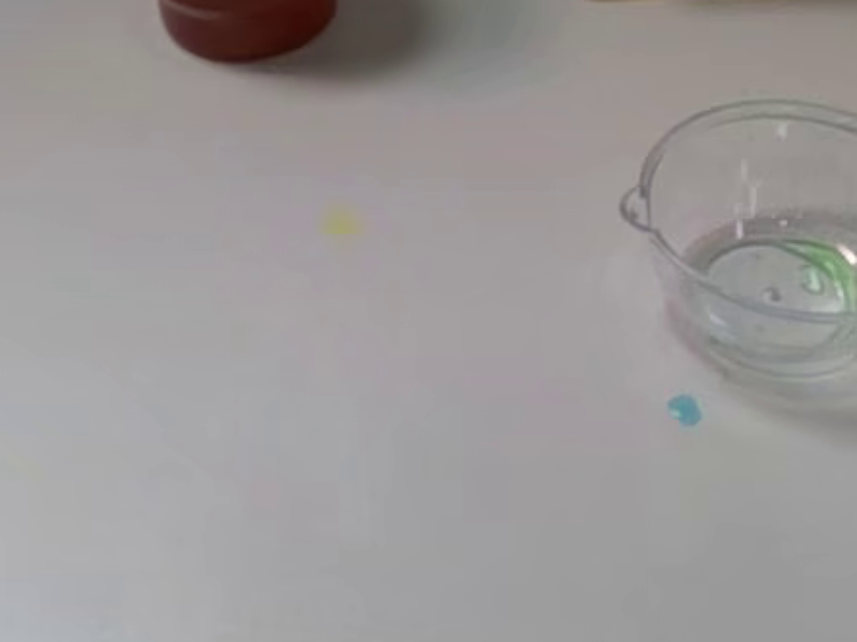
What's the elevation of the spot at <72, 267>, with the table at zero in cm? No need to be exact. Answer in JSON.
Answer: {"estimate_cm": 0}
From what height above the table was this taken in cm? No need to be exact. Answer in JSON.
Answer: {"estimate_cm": 29}
